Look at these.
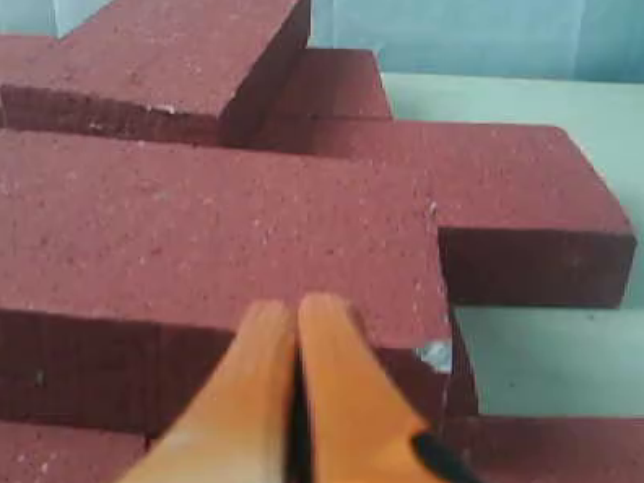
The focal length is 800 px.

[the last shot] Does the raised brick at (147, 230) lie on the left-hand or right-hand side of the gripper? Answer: left
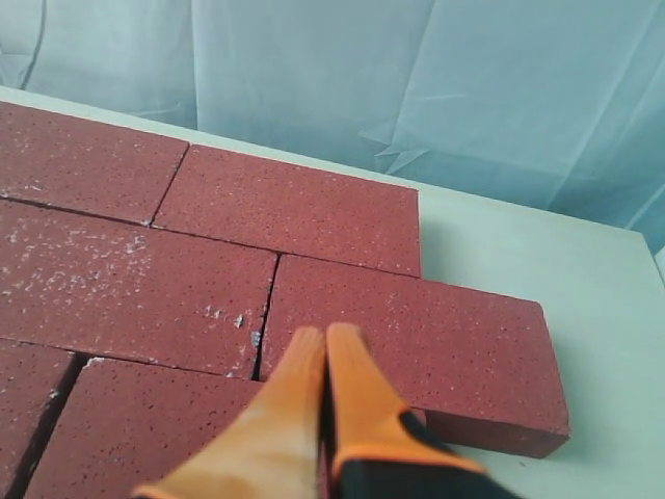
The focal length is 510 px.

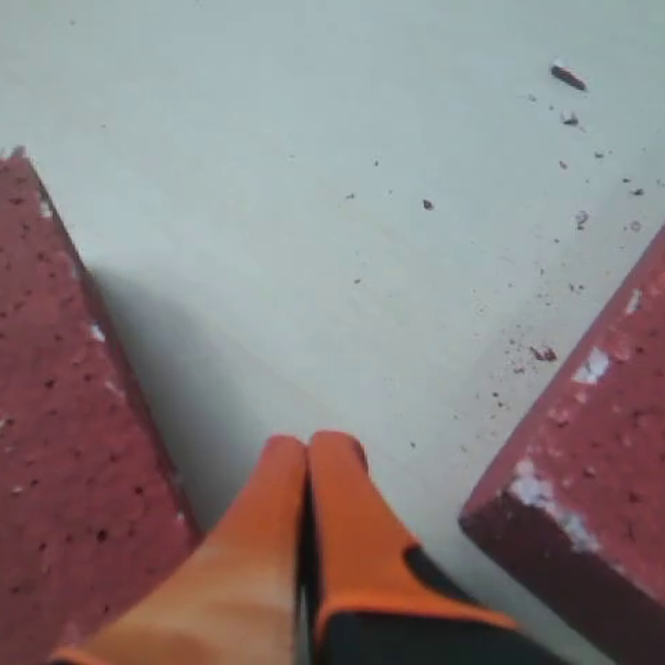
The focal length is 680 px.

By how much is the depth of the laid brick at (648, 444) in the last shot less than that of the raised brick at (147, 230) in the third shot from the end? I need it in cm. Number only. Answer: 18.4
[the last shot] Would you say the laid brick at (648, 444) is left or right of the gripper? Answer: right
